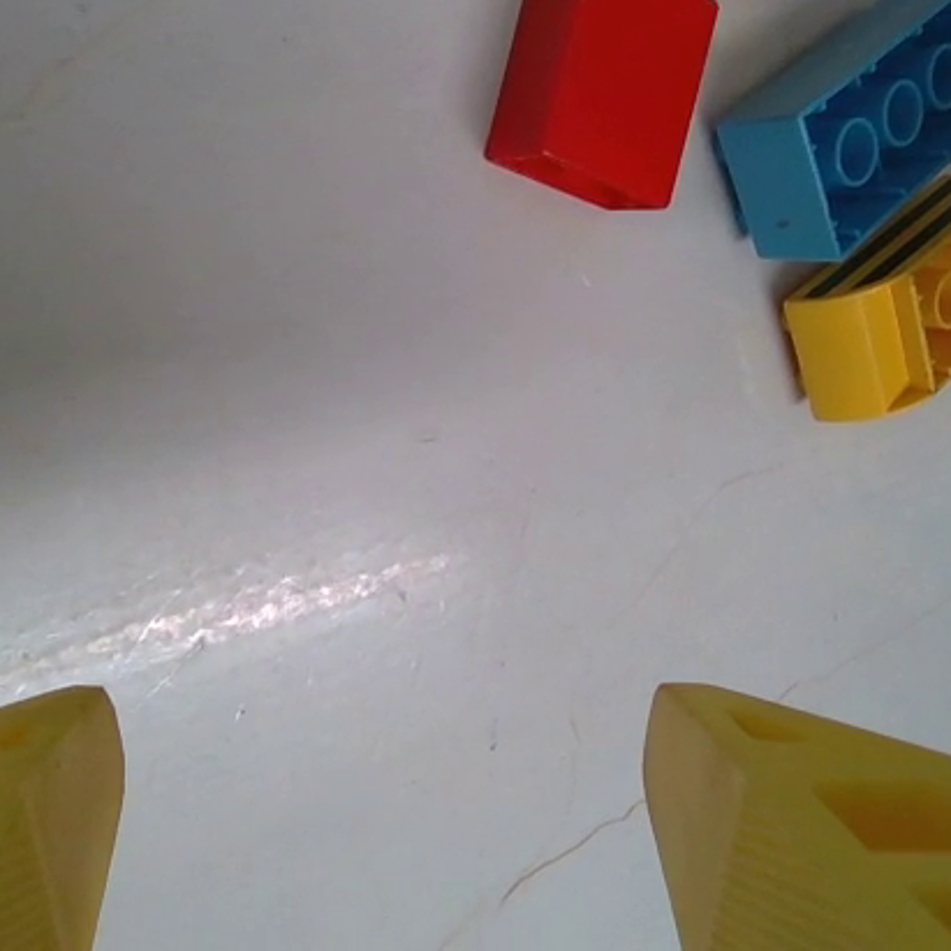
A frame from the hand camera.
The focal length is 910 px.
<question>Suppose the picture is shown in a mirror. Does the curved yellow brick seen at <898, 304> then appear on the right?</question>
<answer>No</answer>
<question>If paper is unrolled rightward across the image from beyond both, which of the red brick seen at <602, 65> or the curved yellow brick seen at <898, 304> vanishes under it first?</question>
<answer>The red brick</answer>
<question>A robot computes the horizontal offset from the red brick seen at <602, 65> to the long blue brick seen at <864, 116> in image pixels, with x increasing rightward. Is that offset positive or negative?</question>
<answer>Positive</answer>
